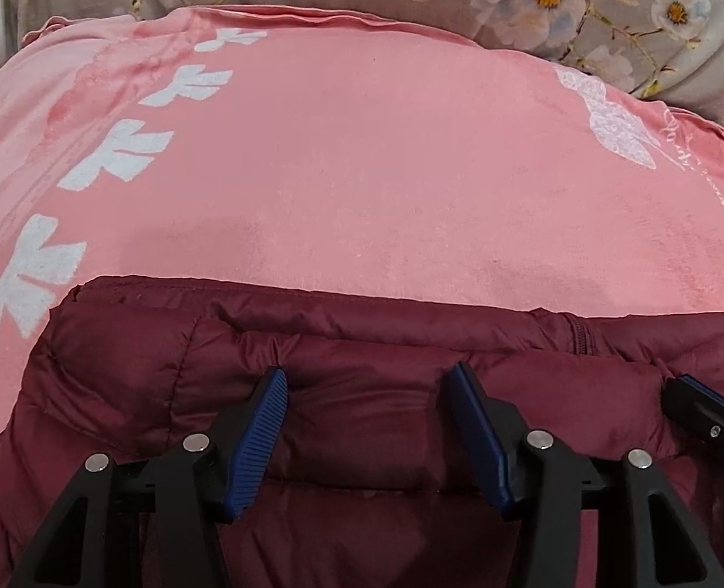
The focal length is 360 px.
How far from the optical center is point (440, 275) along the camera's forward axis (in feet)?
0.683

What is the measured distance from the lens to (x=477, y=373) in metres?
0.121

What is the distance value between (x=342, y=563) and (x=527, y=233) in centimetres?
23.2

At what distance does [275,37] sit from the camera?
0.415 metres

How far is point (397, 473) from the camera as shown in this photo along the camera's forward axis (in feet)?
0.325

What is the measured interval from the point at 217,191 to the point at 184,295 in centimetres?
13.1

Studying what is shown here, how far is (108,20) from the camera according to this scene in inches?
13.67

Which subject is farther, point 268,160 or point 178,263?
point 268,160

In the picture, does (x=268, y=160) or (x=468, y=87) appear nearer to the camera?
(x=268, y=160)

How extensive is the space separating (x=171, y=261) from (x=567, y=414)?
217 mm

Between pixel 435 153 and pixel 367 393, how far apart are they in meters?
0.236

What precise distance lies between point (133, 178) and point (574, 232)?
355mm

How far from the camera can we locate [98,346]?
0.108m

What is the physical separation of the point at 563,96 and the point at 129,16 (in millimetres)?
724

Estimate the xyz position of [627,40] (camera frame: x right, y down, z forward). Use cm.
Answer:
(49.4, -46.2, 40.1)

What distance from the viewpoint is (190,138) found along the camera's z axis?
0.911 feet

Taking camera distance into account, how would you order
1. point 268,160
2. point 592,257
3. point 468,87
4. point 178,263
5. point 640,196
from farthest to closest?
point 468,87 > point 640,196 > point 268,160 > point 592,257 > point 178,263

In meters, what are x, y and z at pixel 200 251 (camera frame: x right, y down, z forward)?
(-0.099, -0.025, 0.204)

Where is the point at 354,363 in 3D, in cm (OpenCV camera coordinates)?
(-0.3, 2.3, 11.7)

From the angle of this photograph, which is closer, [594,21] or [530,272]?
[530,272]

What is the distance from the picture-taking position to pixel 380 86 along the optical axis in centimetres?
34.8

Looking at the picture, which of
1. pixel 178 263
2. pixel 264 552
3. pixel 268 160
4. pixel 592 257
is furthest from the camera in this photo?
pixel 268 160

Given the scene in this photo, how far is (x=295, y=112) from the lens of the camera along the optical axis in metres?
0.308
